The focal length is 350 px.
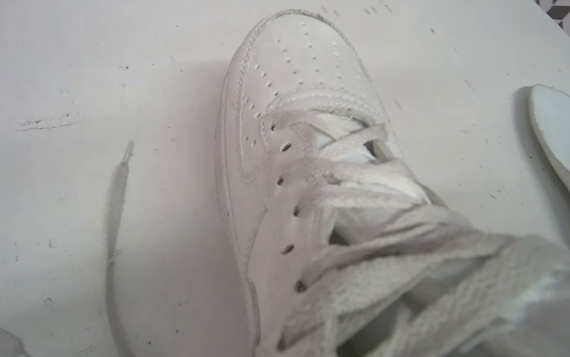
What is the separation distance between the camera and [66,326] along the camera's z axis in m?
0.161

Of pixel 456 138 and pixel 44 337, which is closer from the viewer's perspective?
pixel 44 337

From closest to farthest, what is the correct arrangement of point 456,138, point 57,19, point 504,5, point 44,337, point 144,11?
point 44,337
point 57,19
point 144,11
point 456,138
point 504,5

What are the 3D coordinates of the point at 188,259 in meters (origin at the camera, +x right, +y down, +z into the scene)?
(-0.057, 0.045, 0.196)

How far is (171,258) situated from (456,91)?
31.1cm

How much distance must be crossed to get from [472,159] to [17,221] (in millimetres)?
340

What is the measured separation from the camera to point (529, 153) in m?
0.349

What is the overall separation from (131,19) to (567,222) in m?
0.392

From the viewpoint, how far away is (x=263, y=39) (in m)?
0.184

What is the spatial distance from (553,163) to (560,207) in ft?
0.116

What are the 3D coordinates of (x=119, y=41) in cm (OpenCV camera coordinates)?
(-13.2, -10.2, 26.3)

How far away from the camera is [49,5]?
0.261 meters

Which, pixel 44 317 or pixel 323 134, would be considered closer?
pixel 323 134

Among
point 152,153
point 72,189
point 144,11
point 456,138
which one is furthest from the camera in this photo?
point 456,138

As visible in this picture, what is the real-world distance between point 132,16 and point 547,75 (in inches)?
17.55

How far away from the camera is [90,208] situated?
7.55 inches

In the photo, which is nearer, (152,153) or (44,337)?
(44,337)

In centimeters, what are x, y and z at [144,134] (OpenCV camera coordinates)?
(-9.7, -2.8, 22.8)

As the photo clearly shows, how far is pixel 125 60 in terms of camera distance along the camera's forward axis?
255 millimetres

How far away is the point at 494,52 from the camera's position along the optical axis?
426 millimetres

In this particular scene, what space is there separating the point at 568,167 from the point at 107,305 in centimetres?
37.0

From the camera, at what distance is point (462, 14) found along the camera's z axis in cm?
45.4

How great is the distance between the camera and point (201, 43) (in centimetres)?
29.0
